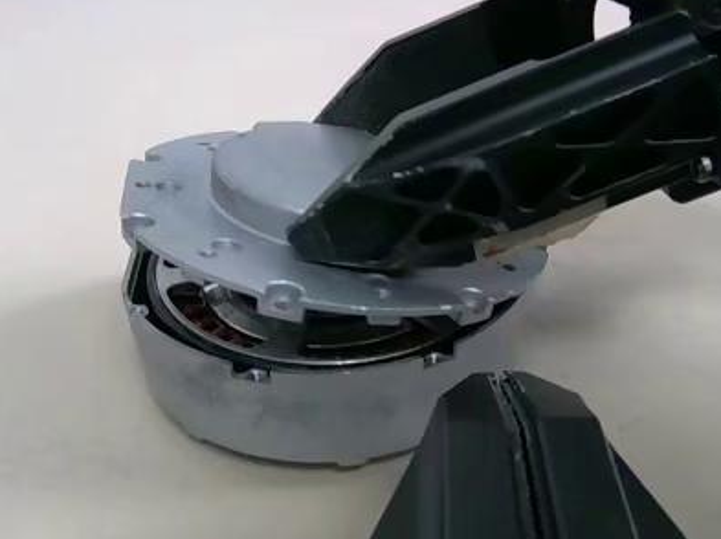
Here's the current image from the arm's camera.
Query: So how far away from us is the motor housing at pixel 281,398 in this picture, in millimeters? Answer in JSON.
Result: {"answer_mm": 140}
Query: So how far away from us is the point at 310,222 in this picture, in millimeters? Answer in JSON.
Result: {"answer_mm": 121}
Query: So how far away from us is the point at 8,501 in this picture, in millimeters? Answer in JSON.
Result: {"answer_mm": 151}
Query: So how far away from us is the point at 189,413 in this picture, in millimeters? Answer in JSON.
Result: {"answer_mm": 152}
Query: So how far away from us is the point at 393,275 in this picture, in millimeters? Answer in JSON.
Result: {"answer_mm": 131}
